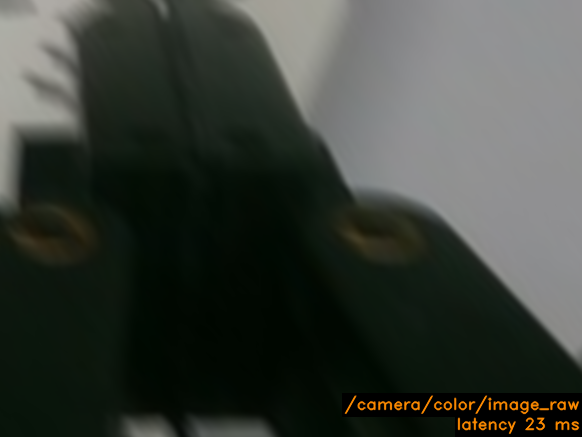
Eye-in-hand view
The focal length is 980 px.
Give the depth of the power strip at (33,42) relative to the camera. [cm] 16.3 cm
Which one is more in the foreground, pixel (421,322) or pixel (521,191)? pixel (421,322)
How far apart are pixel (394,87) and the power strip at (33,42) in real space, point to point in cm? 7.5 cm
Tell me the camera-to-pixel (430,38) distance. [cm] 20.9 cm
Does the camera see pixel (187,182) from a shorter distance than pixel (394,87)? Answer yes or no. yes
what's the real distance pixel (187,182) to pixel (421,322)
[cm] 2.3 cm
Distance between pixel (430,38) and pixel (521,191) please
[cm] 3.7 cm
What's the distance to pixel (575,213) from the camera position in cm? 19.7 cm
